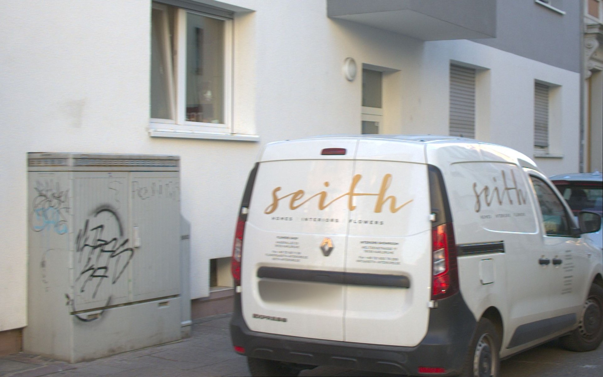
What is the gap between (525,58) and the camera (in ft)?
60.1

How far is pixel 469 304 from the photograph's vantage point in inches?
255

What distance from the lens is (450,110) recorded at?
1547 centimetres

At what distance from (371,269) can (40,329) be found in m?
3.01

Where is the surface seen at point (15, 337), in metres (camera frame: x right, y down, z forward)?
(-2.17, 1.16, 8.23)

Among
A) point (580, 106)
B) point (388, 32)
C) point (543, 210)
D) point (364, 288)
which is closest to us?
point (364, 288)

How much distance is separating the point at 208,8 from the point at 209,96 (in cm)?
108

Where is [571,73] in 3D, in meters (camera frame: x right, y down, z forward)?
(5.25, -2.12, 20.74)

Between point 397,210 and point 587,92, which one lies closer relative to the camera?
point 397,210

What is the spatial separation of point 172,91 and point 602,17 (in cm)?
1488

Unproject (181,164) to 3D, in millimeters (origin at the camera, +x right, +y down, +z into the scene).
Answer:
(-1003, -174, 9150)

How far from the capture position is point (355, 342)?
666 cm

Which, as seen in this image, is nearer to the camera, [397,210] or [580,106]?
[397,210]

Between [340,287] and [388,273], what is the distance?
1.02ft

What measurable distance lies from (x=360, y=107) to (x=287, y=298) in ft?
21.1

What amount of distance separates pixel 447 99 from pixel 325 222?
886cm

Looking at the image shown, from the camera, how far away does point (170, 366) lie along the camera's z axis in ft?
27.4

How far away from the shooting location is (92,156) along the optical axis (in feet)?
29.0

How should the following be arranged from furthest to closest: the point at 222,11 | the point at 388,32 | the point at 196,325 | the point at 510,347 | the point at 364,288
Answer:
the point at 388,32
the point at 222,11
the point at 196,325
the point at 510,347
the point at 364,288

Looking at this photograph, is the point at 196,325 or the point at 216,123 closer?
the point at 196,325

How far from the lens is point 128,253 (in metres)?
8.58

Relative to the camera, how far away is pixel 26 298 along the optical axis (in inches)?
323

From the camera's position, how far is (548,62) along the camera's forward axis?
19505 millimetres
